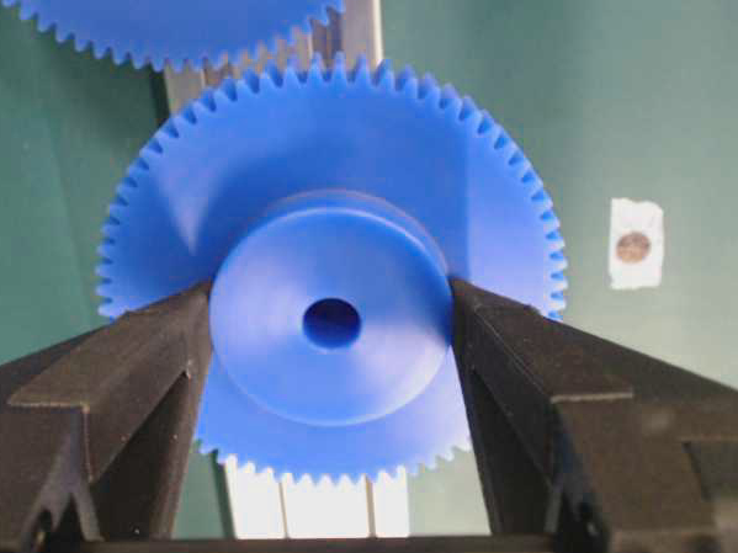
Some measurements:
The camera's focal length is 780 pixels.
(1) Is the spot at pixel x=715, y=189 or is the spot at pixel x=509, y=310 the farther one from the camera?
Solution: Between the spot at pixel x=715, y=189 and the spot at pixel x=509, y=310, the one lying at greater depth is the spot at pixel x=715, y=189.
(2) Is the spot at pixel x=217, y=516 or is the spot at pixel x=89, y=351 the farther one from the camera?
Solution: Between the spot at pixel x=217, y=516 and the spot at pixel x=89, y=351, the one lying at greater depth is the spot at pixel x=217, y=516.
(3) Is the spot at pixel x=495, y=226 or is the spot at pixel x=579, y=285 the farther one from the camera?
Solution: Between the spot at pixel x=495, y=226 and the spot at pixel x=579, y=285, the one lying at greater depth is the spot at pixel x=579, y=285.
(4) How far is the spot at pixel x=495, y=226 from the spot at pixel x=715, y=189?
Solution: Straight-line distance, the spot at pixel x=495, y=226 to the spot at pixel x=715, y=189: 14.0 cm.
(5) Does the gap between the lens and the spot at pixel x=483, y=515 exceed 10 cm? Answer yes or no.
Solution: yes
(6) How much is the distance from the spot at pixel x=217, y=516 to the spot at pixel x=579, y=285?
Solution: The straight-line distance between the spot at pixel x=217, y=516 and the spot at pixel x=579, y=285 is 17.3 cm.
(7) How far is the spot at pixel x=509, y=310 from the spot at pixel x=483, y=515?
Solution: The distance of the spot at pixel x=509, y=310 from the spot at pixel x=483, y=515 is about 20.6 cm.
